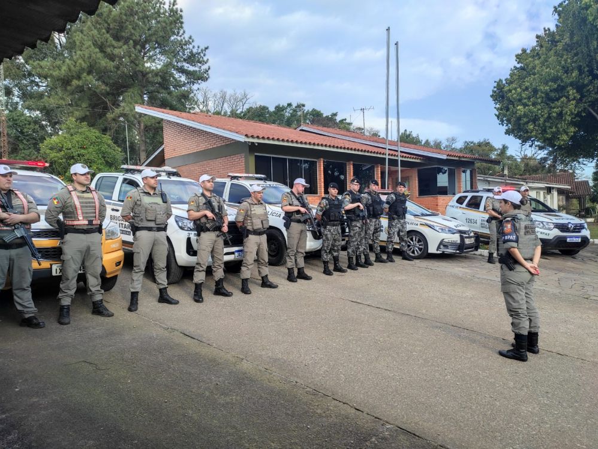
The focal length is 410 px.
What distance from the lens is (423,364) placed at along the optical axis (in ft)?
12.8

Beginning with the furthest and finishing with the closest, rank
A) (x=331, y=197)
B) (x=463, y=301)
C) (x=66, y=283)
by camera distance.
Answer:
(x=331, y=197), (x=463, y=301), (x=66, y=283)

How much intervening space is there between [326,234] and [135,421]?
5235mm

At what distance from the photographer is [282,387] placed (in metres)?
3.36

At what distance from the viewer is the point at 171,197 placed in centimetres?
710

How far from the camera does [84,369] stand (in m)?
3.56

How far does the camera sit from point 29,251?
445cm

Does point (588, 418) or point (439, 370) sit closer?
point (588, 418)

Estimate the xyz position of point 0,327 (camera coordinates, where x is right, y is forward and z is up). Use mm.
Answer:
(-3326, 4538, -1145)

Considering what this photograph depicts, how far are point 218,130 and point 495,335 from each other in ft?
36.0

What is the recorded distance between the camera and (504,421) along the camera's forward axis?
2.93m

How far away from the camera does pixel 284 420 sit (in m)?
2.87

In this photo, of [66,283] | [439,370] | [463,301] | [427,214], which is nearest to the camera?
[439,370]

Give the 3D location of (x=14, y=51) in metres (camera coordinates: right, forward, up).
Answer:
(-2.82, 4.04, 1.71)

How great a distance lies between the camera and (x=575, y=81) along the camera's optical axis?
15.5 m

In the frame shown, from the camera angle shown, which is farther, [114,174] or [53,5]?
[114,174]

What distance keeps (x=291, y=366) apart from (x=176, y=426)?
1279 millimetres

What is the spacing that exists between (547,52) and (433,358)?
17709 millimetres

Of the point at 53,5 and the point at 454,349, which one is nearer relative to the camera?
the point at 53,5

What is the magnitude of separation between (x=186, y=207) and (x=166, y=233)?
86 cm

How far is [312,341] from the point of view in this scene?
4.41 metres

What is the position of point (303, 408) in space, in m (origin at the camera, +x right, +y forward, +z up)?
(0.03, 3.04, -1.37)

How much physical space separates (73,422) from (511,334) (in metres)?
4.52
